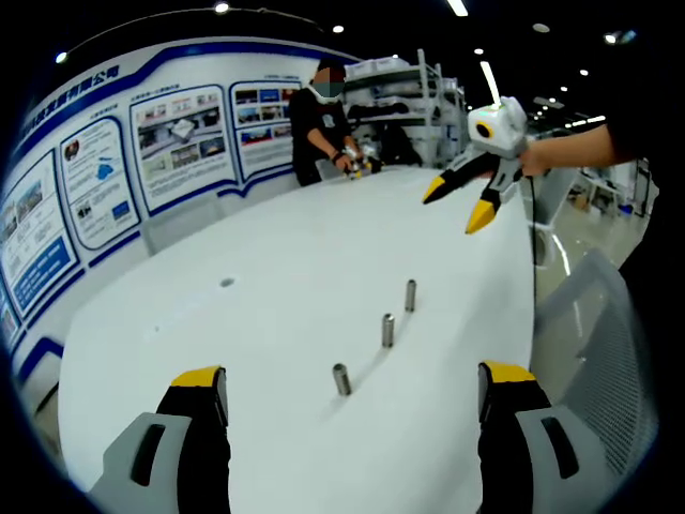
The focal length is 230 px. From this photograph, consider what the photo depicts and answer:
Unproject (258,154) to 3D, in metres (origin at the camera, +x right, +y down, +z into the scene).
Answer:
(-0.953, -1.134, 2.072)

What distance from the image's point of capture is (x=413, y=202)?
2.757 ft

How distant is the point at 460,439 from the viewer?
0.552 ft

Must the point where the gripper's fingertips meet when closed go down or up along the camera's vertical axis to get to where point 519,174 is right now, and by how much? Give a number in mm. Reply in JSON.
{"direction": "up", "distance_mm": 177}

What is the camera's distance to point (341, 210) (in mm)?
834

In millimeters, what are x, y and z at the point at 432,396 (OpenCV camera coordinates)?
(101, 162, 224)

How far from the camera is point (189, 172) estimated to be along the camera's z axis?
1567 mm

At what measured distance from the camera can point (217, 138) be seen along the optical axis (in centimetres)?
166.2

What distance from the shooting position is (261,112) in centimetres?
190.8

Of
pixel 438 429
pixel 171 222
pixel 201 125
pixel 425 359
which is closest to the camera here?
pixel 438 429

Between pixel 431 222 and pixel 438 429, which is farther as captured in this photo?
pixel 431 222

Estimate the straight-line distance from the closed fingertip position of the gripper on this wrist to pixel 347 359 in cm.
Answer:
19.1

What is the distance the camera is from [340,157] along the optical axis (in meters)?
1.236

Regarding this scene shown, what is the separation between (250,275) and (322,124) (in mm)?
1254

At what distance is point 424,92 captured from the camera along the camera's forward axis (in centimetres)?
161.1

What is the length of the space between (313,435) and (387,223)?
59.5cm

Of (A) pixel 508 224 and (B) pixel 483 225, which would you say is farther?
(A) pixel 508 224

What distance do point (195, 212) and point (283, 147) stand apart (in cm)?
176.7

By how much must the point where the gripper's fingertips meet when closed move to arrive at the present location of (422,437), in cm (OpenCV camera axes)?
(7.6, 13.2, 6.7)

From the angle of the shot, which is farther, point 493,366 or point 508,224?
point 508,224

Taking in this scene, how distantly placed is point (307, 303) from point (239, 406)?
218 mm

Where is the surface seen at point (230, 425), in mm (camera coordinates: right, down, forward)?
(-148, 206, 201)

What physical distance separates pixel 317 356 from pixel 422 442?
18.4cm

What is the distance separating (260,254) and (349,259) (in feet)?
0.838

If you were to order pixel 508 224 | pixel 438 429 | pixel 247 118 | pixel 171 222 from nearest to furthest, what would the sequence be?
pixel 438 429 → pixel 508 224 → pixel 171 222 → pixel 247 118

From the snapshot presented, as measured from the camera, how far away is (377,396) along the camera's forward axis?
0.237 meters

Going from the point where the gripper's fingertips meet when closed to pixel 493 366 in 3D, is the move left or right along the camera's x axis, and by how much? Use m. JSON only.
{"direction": "right", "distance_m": 0.070}
